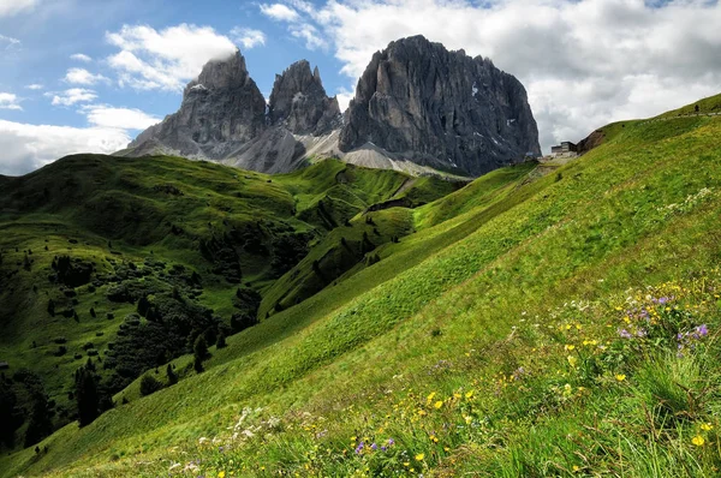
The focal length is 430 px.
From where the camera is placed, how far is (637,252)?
19.7 m

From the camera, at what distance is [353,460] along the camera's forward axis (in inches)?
265

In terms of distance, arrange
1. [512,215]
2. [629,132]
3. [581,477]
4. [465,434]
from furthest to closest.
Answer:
[629,132], [512,215], [465,434], [581,477]

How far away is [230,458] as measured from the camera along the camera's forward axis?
10.1 meters

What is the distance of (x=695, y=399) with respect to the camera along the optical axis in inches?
173

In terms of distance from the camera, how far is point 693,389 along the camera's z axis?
472 centimetres

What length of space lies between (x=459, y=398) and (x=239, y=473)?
450cm

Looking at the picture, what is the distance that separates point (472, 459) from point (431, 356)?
60.4ft

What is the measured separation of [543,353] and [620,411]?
434 cm

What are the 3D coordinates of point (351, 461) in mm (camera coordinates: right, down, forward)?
(-144, 3558, 6801)

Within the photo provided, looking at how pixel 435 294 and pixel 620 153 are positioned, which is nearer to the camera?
pixel 435 294

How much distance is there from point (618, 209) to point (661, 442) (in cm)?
2721

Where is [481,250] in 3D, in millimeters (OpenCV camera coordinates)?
(11018, 1041, 38875)

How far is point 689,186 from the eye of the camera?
25875 millimetres

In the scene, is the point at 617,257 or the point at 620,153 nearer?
the point at 617,257

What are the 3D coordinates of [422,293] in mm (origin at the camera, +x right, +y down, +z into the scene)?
(5337, 4715, 36750)

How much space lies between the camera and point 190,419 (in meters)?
37.9

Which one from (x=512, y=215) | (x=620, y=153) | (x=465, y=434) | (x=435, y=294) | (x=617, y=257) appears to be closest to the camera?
(x=465, y=434)

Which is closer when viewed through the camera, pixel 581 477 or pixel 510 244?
pixel 581 477

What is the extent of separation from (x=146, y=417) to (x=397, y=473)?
5280cm

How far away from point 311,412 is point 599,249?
1877 cm

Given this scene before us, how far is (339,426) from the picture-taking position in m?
9.28

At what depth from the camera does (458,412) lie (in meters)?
7.29
